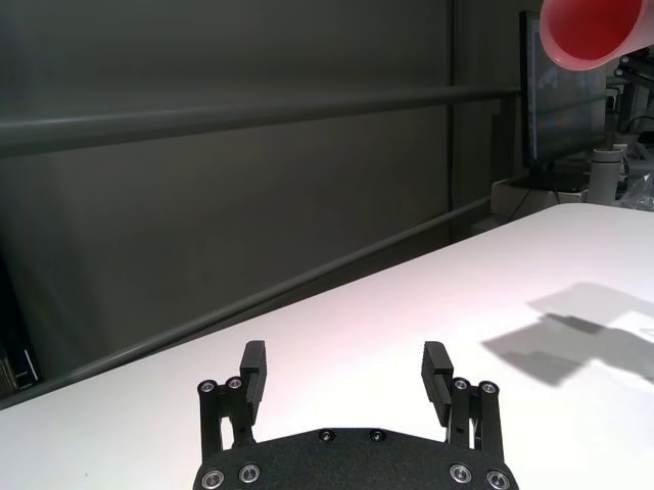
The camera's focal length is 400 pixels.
Between the surface at (392,114) and the surface at (613,183), the one that comes first in depth is the surface at (613,183).
Measured from the camera, the surface at (289,441) is 11.1 centimetres away.
The distance from the camera to the surface at (446,119) exceeds that to the surface at (75,417) by 108.6 centimetres.
The surface at (411,328) has a depth from the camera of 41.8 centimetres.
The camera's distance to the surface at (152,356) comes out to 40.3 centimetres.
